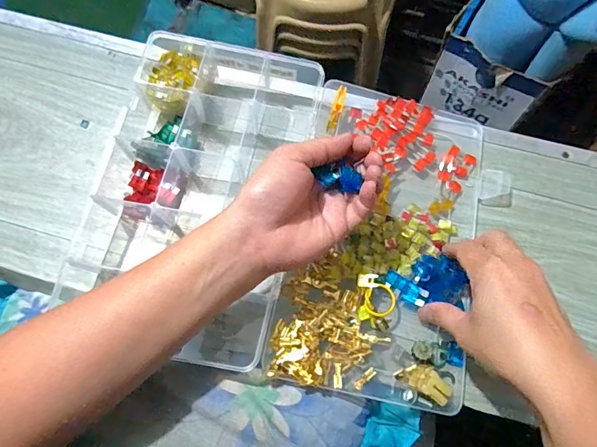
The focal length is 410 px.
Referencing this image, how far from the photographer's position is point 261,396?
31.6 cm

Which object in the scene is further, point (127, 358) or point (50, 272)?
point (50, 272)

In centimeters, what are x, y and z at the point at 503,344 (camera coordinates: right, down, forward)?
(13.0, 7.7, 25.9)

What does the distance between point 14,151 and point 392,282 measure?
386mm

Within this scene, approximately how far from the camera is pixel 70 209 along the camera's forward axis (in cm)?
38.6

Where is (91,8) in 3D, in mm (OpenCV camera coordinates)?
(-817, -849, 1623)

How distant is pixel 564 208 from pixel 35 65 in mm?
559

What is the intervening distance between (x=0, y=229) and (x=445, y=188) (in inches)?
16.40

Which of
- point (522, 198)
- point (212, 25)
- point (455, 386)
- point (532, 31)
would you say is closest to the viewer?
point (455, 386)

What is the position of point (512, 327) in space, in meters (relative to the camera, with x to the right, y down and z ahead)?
(0.134, 0.065, 0.256)

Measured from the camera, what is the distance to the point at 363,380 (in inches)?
12.84

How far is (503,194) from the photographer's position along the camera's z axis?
38.1 cm

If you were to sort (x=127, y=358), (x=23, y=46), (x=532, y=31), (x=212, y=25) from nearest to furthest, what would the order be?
1. (x=127, y=358)
2. (x=23, y=46)
3. (x=532, y=31)
4. (x=212, y=25)

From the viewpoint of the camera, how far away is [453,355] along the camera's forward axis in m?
0.341

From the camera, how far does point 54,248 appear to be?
0.374 m

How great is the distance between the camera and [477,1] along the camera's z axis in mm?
917

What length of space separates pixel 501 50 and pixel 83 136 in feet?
2.839

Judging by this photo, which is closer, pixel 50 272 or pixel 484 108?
pixel 50 272

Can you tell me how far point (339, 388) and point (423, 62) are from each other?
1207mm

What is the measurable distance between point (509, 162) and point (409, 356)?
21.6 centimetres

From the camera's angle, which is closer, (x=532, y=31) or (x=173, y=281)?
(x=173, y=281)

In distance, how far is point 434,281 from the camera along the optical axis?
354 mm

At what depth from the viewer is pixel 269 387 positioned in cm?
31.9
